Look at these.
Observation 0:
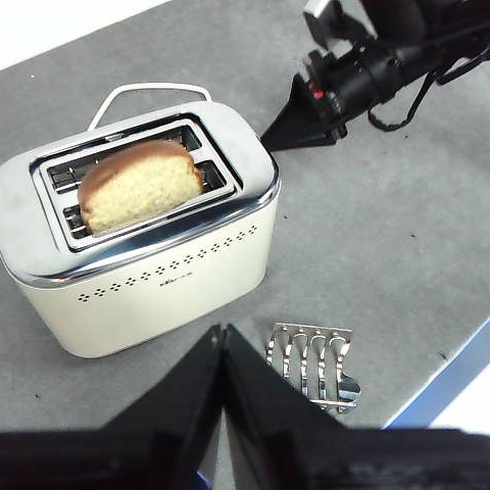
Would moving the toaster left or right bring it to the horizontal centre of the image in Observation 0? Right
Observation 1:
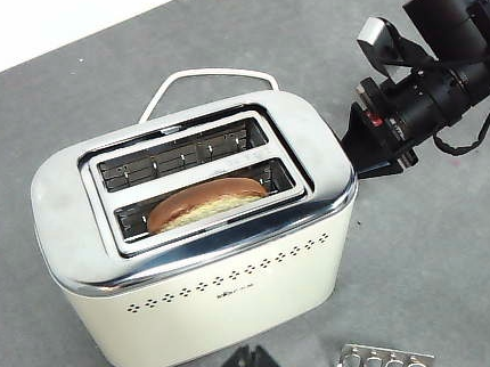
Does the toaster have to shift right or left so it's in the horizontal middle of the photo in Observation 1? Right
